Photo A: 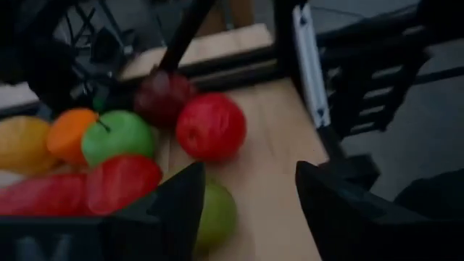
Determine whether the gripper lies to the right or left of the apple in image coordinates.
right
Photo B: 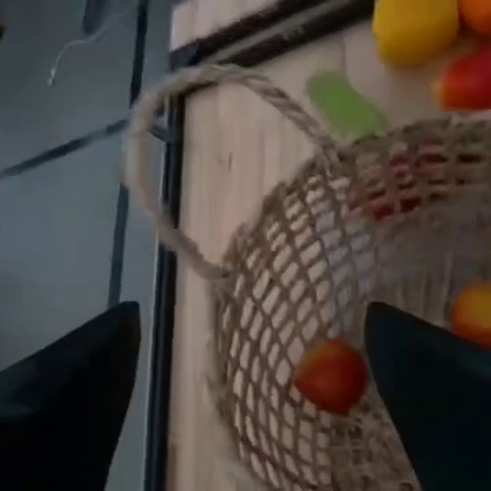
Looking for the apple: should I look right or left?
right
